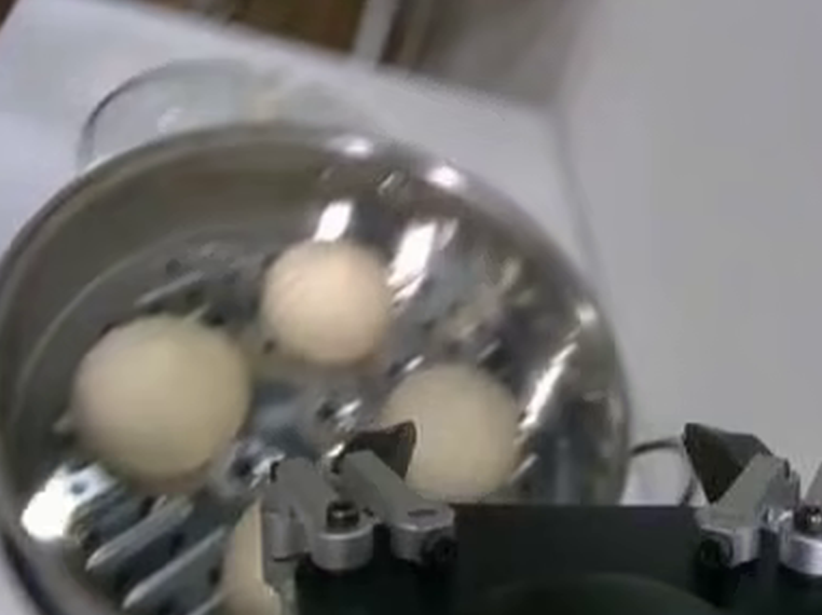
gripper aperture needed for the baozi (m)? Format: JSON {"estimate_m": 0.075}
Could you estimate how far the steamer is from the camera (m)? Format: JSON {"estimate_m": 0.321}
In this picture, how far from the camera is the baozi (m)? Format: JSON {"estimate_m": 0.318}
